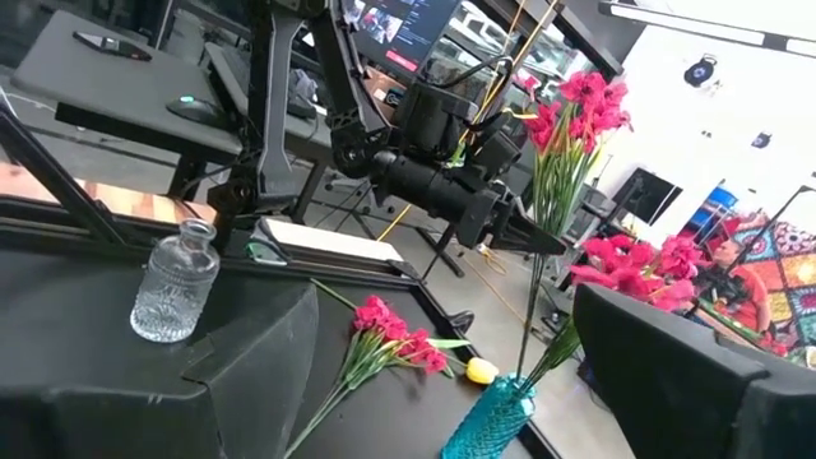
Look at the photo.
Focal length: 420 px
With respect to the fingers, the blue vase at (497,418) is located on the right.
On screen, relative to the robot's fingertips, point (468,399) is lower.
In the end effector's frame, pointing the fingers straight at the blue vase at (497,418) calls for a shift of 0.080 m right and 0.303 m down.
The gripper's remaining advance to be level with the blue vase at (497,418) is 0.260 m.
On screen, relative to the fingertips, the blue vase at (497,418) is lower.
